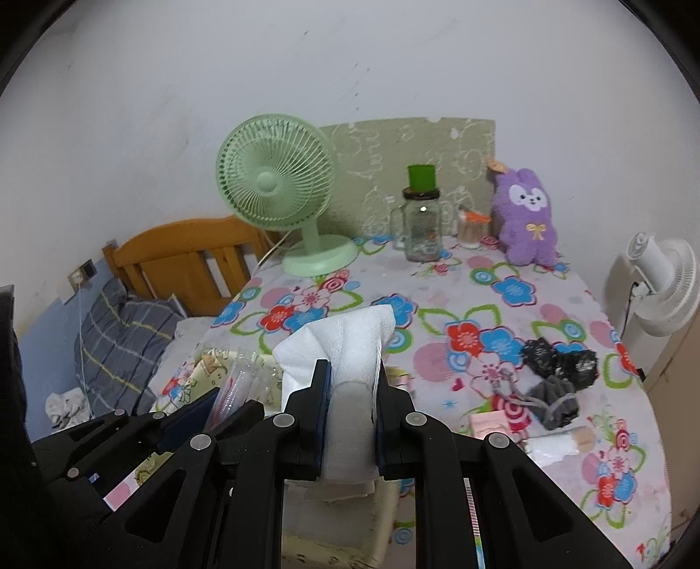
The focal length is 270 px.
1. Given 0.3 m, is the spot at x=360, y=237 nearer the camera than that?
no
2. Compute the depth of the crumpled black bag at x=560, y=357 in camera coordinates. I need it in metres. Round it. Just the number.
0.24
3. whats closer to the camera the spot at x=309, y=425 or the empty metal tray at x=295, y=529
not in frame
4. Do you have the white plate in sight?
no
